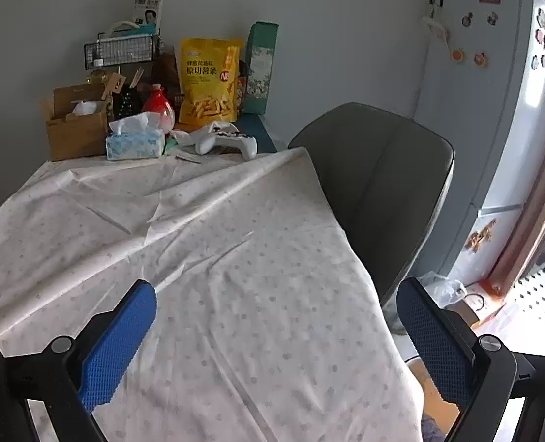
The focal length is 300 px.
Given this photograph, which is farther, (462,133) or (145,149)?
(462,133)

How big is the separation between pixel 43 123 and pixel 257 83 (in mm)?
924

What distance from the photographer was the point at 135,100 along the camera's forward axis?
0.875 metres

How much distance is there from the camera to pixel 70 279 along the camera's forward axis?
13.47 inches

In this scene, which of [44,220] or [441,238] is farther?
[441,238]

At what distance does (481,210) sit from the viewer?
3.169 feet

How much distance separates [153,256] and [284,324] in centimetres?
21.3

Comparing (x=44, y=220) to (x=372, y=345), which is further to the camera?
(x=44, y=220)

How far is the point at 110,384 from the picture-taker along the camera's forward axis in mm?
72

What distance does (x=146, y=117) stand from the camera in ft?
2.141

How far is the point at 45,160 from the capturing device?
103.9 cm

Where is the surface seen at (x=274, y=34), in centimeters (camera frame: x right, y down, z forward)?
(0.7, -65.8, 92.2)

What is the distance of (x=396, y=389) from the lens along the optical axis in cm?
28.0

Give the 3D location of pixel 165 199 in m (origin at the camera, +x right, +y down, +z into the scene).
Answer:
(-0.198, -0.038, 0.532)

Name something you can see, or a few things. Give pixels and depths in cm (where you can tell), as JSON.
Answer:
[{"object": "tissue box", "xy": [135, 143], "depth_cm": 64.2}, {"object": "yellow snack bag", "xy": [207, 82], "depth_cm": 85.0}, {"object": "white dotted tablecloth", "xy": [177, 256], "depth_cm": 42.7}, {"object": "white game controller", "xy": [226, 140], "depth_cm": 71.8}, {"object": "wire basket", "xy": [120, 49]}, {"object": "cardboard box", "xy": [75, 124], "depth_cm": 60.1}]

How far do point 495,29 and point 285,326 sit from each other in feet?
3.882

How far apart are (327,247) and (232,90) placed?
0.663 meters

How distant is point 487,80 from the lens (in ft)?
2.668
